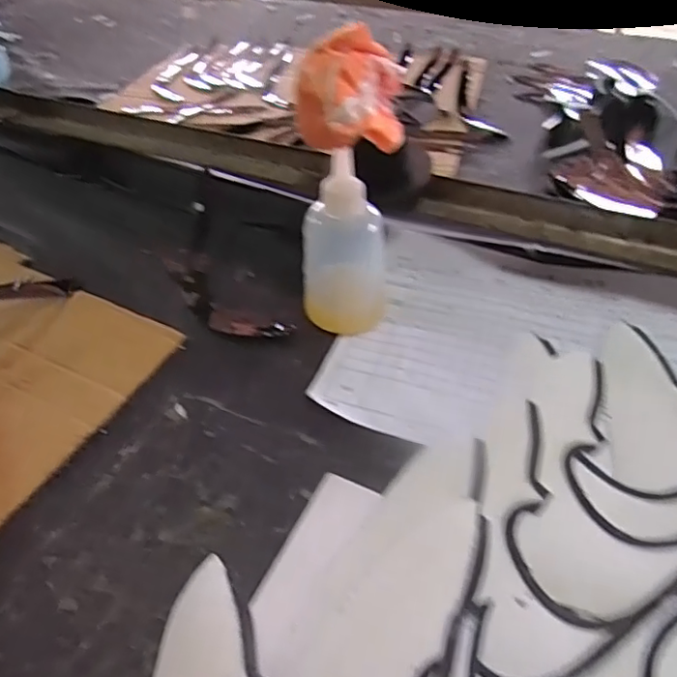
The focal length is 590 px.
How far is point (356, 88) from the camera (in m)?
0.324
